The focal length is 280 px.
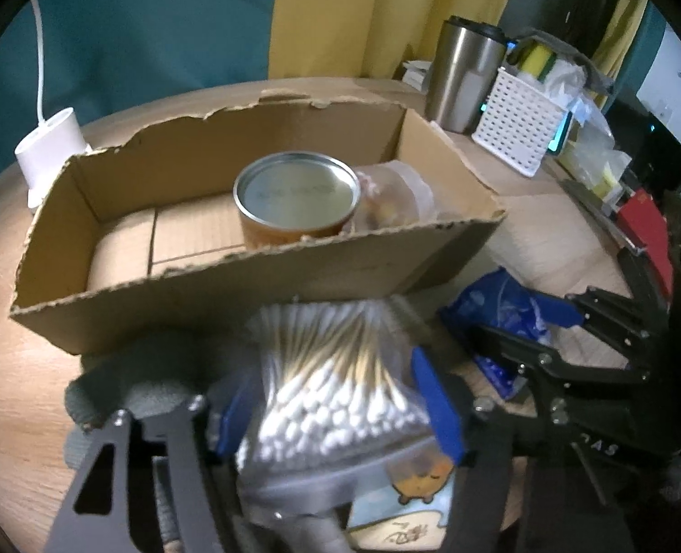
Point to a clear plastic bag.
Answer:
(394, 199)

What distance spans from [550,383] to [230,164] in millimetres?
227

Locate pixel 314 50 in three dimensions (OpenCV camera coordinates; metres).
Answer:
(-0.041, -0.368, 0.339)

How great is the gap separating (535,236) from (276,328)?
0.256 m

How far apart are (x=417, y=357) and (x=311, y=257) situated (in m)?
0.059

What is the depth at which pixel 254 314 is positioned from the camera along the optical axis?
119 mm

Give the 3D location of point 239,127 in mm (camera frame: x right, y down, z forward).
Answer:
(-65, -97, 154)

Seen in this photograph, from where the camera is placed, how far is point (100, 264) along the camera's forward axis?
0.139 metres

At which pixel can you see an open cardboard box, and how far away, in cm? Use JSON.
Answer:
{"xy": [258, 276], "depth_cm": 9.5}

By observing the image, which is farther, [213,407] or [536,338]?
[536,338]

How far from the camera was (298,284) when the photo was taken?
0.361 ft

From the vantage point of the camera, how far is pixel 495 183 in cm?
26.5

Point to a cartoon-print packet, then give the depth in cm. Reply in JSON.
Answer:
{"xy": [412, 494], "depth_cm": 8.6}

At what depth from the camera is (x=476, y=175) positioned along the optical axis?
14.0cm

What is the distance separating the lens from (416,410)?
0.094 m

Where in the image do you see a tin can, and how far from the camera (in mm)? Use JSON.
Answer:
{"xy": [297, 202], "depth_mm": 112}

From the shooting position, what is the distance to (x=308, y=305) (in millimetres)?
126

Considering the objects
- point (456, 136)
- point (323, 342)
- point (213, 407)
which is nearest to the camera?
point (213, 407)

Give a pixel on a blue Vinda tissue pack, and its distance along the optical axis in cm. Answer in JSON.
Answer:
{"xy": [494, 304], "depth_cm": 14.4}

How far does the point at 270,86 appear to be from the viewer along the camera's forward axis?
34.5 centimetres

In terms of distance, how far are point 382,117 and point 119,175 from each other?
196mm

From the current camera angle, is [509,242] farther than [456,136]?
No
